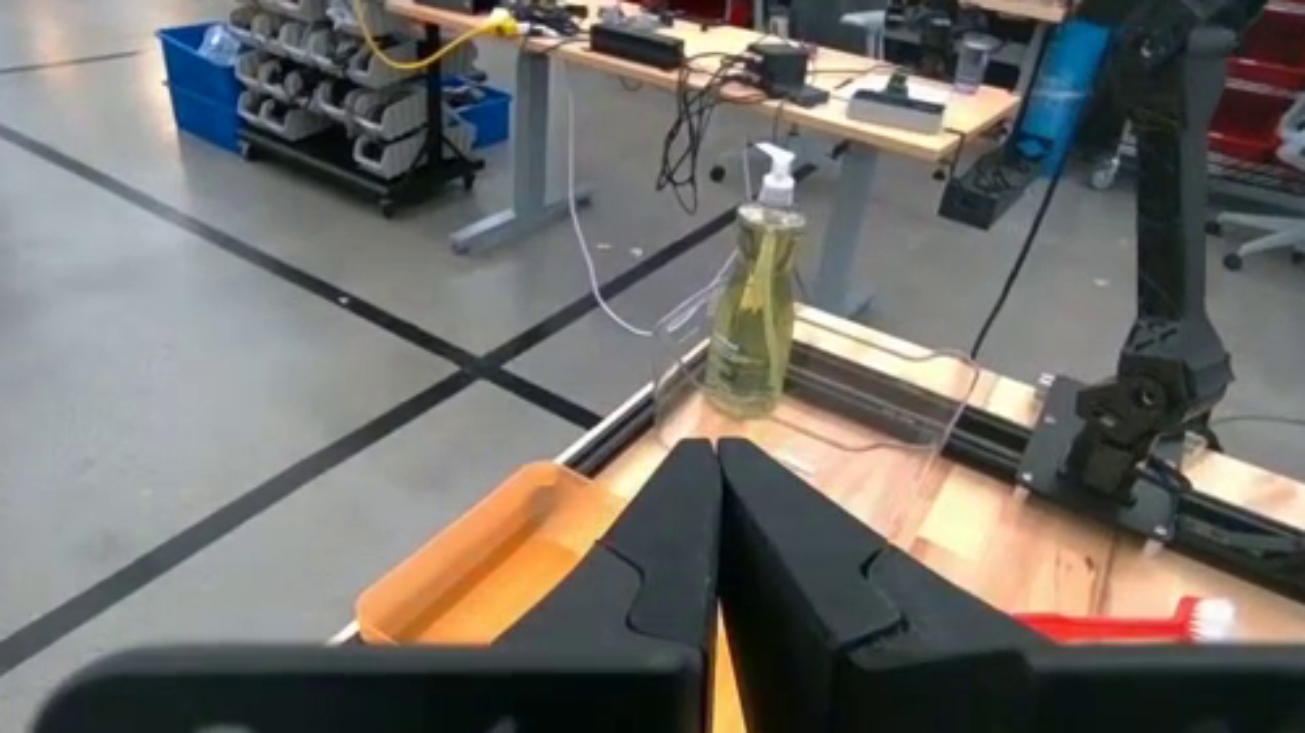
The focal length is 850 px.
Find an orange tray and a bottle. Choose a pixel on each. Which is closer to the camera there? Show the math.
Orange tray: pixel (494, 562), depth ≈ 60.8 cm
Bottle: pixel (750, 345), depth ≈ 75.1 cm
Depths: 60.8 < 75.1
Closer: orange tray
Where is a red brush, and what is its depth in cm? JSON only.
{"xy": [1214, 614], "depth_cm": 59.4}
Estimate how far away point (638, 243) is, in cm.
309.6
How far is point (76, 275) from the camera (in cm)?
254.7
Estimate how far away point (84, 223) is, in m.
2.829
